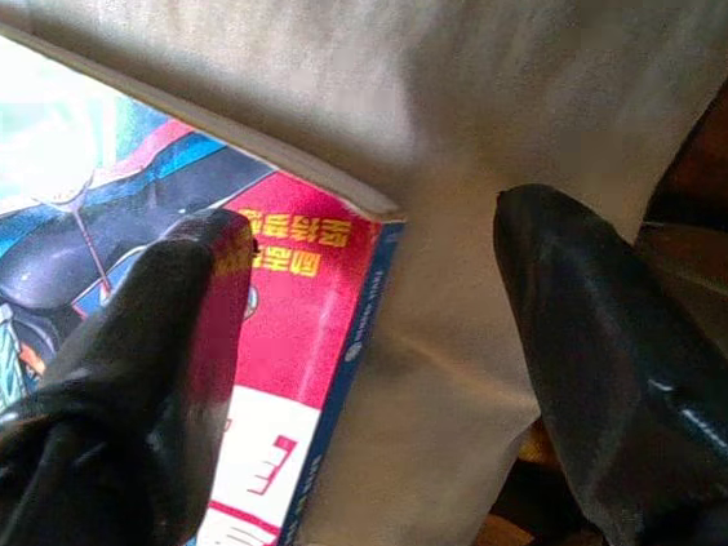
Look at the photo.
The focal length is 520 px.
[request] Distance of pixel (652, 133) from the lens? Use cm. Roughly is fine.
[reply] 10 cm
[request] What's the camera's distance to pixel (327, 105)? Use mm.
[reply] 111 mm
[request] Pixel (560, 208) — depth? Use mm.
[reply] 88 mm
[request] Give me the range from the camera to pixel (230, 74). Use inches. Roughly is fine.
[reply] 4 in
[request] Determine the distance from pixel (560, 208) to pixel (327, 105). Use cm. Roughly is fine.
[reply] 5 cm
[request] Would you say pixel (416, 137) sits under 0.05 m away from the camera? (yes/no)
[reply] No
